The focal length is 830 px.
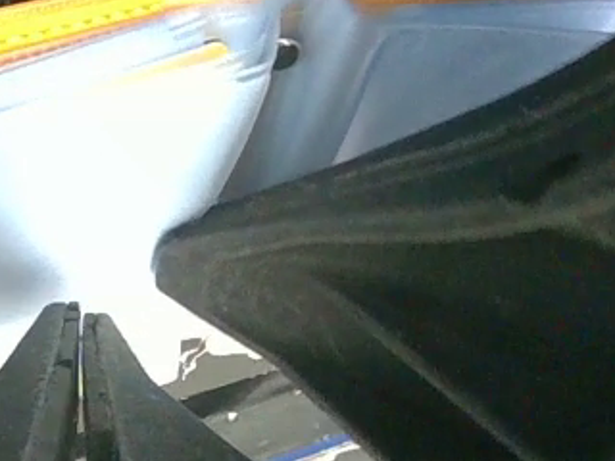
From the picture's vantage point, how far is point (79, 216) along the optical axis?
135 millimetres

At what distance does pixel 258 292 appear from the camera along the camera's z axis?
0.146 meters

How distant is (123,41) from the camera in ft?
0.373

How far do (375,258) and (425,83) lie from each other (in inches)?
1.35

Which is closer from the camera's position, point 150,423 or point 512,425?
point 150,423

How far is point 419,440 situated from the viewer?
136 millimetres

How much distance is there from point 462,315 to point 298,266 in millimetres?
28

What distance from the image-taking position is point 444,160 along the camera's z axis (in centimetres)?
12.0

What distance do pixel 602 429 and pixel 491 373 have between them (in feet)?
0.049

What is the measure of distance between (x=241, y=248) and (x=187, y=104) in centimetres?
2.7

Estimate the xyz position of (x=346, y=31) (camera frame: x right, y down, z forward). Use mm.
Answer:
(5, -31, 137)

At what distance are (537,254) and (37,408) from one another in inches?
2.48

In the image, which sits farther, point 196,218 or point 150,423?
point 196,218

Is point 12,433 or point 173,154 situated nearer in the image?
point 12,433

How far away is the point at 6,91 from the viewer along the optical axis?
10.7 cm

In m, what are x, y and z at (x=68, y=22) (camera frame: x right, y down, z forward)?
(-0.032, -0.028, 0.107)

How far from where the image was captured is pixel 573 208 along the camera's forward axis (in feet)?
0.322

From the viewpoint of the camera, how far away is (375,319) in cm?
13.2

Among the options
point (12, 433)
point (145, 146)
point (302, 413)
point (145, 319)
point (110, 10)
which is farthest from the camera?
point (302, 413)

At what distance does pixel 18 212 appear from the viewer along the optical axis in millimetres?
125

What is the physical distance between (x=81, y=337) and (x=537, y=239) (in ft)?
0.220

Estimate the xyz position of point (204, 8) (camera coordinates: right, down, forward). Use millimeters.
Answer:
(-15, -32, 119)

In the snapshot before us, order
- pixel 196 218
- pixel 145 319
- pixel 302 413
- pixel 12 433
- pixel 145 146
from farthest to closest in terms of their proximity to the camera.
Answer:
pixel 302 413 → pixel 145 319 → pixel 196 218 → pixel 145 146 → pixel 12 433
